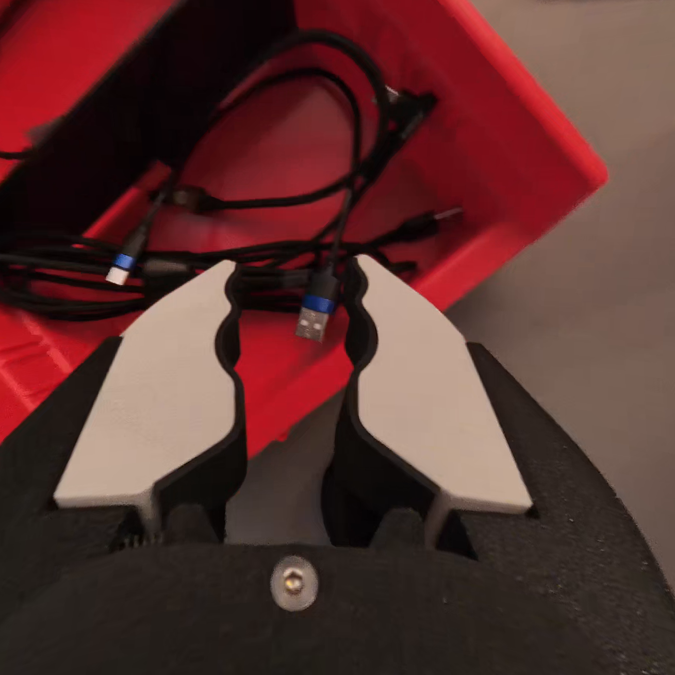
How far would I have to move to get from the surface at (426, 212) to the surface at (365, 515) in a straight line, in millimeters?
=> The distance is about 161 millimeters.
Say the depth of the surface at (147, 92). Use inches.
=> Approximately 6.1 inches.
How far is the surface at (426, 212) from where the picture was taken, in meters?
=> Approximately 0.212 meters.
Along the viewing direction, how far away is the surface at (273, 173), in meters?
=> Maybe 0.213 meters.
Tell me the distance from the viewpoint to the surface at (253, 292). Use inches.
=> About 7.8 inches.
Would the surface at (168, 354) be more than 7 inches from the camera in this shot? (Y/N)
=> N
